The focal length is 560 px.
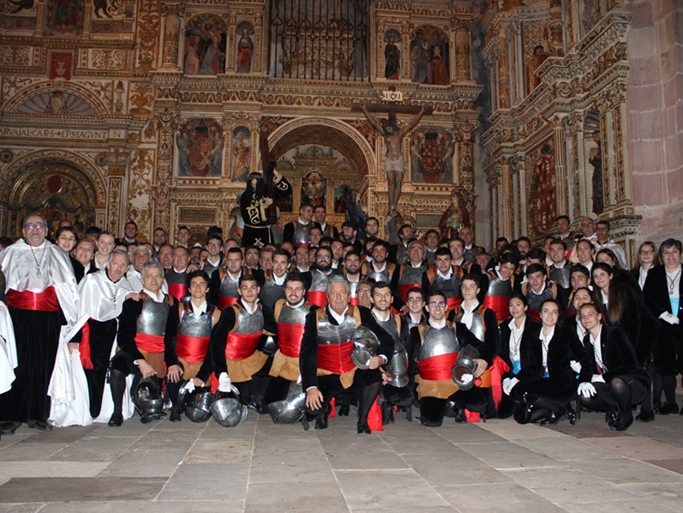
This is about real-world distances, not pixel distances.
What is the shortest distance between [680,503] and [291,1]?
1965 centimetres

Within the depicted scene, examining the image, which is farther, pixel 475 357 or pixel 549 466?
pixel 475 357

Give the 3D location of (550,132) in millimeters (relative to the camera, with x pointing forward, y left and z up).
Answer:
(13344, -4995, 2959)

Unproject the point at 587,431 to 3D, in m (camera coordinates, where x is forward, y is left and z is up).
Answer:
(4.71, -2.07, -1.48)

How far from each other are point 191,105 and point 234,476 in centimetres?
1529

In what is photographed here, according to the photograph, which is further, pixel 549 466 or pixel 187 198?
pixel 187 198

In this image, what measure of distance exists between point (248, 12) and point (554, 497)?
1719cm

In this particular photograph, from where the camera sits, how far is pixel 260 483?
309 cm

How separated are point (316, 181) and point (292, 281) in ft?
56.5

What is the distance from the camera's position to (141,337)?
18.0 feet

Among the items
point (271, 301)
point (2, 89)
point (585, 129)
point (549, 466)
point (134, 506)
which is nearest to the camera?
point (134, 506)

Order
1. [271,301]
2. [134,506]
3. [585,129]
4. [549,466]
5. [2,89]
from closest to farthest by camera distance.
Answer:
[134,506] < [549,466] < [271,301] < [585,129] < [2,89]

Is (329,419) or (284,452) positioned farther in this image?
(329,419)

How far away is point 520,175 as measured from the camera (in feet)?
50.2

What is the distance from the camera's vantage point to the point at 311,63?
19.0m

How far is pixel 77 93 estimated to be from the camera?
1632 centimetres

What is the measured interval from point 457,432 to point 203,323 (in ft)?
8.59

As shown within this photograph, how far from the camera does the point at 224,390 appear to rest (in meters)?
4.93

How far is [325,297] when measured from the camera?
678cm

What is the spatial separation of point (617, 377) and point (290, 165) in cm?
1872

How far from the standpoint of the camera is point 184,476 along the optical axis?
10.5ft

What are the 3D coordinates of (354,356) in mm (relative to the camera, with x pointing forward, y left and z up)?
(4825, -111, -865)

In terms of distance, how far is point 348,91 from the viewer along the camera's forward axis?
56.4 ft
